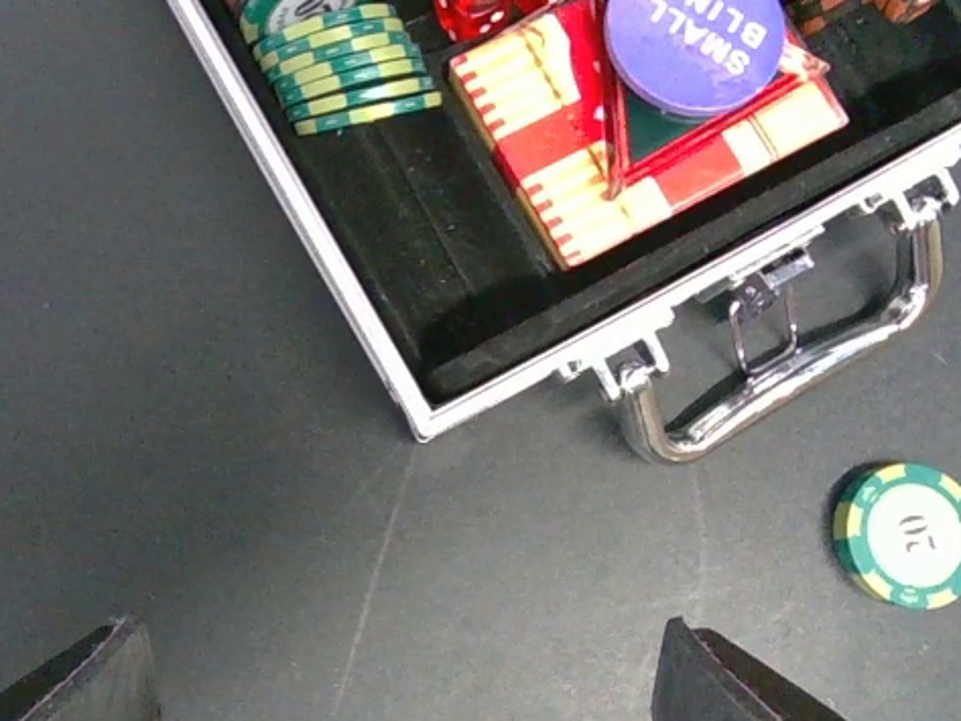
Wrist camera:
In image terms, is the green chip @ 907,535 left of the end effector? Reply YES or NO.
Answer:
NO
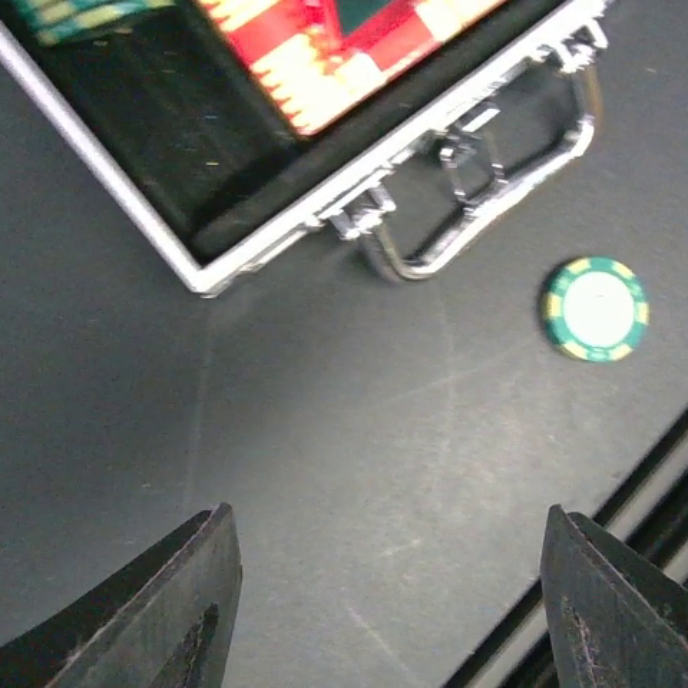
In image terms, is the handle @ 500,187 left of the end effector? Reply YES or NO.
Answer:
NO
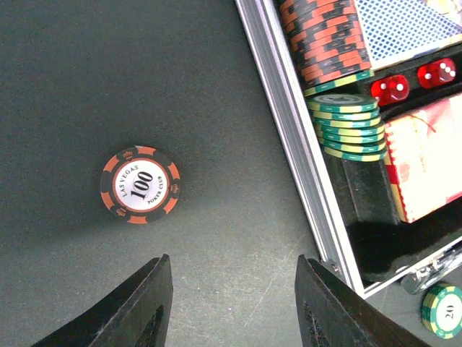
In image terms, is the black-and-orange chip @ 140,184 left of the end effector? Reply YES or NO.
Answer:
YES
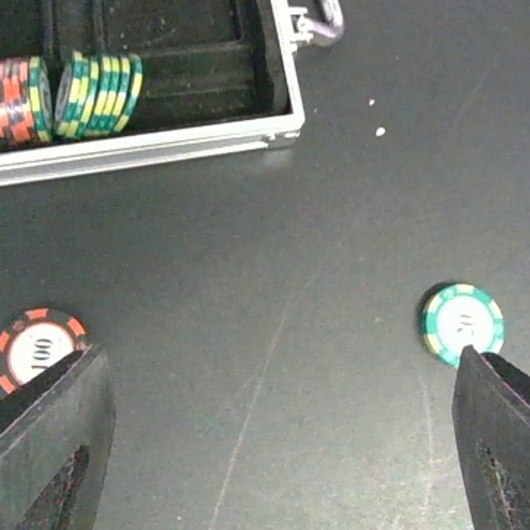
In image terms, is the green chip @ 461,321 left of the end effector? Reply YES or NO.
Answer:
NO
